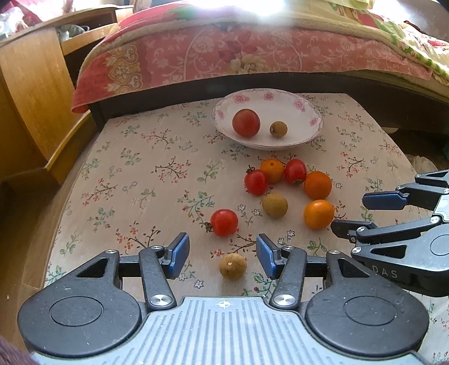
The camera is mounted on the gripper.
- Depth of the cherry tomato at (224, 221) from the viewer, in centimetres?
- 20.9 cm
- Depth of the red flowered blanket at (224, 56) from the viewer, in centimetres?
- 35.8 cm
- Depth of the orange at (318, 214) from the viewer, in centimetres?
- 20.3 cm
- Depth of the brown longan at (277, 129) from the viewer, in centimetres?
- 30.5 cm
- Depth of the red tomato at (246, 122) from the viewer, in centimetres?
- 29.3 cm
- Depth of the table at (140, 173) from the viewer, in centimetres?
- 29.0 cm
